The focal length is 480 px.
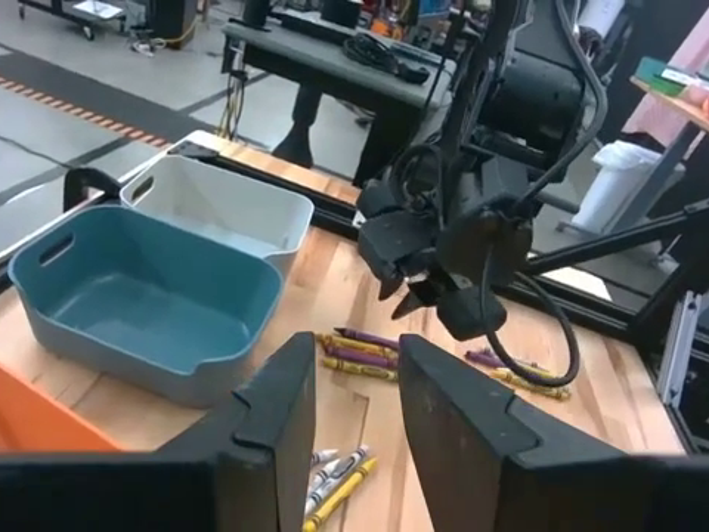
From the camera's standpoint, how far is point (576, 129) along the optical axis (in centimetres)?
36.1

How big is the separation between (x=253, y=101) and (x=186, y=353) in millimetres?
3450

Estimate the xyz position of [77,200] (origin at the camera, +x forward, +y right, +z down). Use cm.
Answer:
(57.3, -34.9, -8.3)

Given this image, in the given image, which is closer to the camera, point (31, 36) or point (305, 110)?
point (305, 110)

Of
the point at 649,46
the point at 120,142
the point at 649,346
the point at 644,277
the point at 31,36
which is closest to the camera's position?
the point at 649,346

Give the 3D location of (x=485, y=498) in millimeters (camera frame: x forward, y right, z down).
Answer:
(66, 18, 32)

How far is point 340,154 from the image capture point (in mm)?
3286

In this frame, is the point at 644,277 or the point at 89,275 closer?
the point at 89,275

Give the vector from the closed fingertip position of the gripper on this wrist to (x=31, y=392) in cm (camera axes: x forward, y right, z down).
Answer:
(16.7, -20.0, 5.8)

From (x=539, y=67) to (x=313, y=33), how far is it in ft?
2.763

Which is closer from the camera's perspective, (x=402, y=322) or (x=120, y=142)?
(x=402, y=322)

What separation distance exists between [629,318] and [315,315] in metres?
0.480

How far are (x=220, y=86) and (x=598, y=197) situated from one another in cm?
285.3

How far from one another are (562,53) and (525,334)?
0.382 m

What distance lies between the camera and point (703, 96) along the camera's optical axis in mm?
2640

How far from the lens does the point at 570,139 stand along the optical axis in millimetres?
362

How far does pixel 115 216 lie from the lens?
1.478ft

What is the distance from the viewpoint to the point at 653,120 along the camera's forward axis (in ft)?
12.482

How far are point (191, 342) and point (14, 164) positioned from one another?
215.7cm

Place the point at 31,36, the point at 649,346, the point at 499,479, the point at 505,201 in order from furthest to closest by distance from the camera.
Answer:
the point at 31,36 → the point at 649,346 → the point at 505,201 → the point at 499,479

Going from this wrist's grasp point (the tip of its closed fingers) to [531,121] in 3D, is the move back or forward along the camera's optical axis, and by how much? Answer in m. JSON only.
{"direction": "forward", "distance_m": 0.249}

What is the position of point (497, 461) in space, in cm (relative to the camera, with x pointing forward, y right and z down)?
(6.2, 1.8, 2.5)

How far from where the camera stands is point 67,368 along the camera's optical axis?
0.380 meters

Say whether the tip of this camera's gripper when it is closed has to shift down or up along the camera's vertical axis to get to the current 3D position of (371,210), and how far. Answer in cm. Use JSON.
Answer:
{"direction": "up", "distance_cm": 7.6}

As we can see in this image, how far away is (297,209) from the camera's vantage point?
1.912 feet

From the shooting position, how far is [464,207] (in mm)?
335

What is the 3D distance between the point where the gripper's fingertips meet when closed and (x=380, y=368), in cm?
40.2
